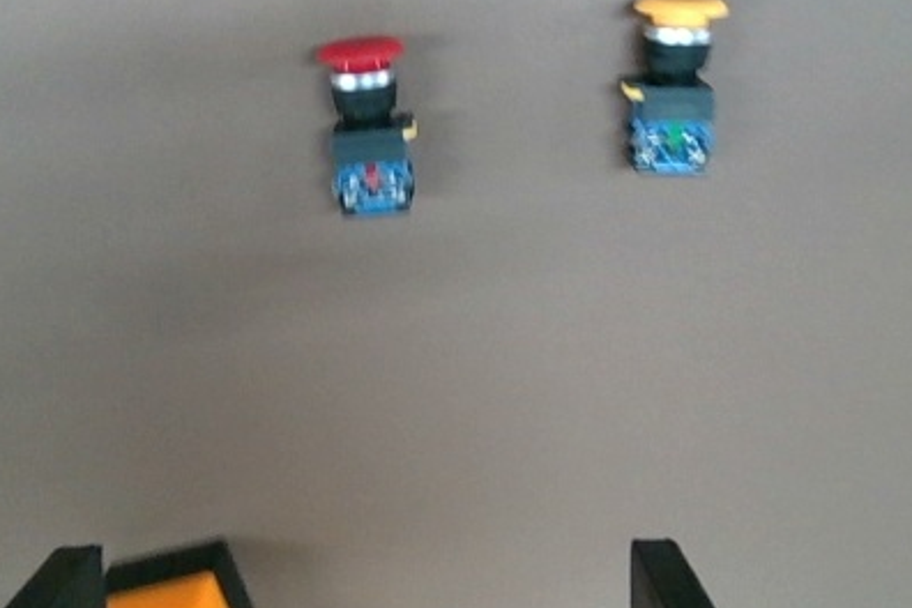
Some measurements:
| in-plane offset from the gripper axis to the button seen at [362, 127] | left: 1.5 cm, then up: 7.9 cm |
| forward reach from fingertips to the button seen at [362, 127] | 24.4 cm |
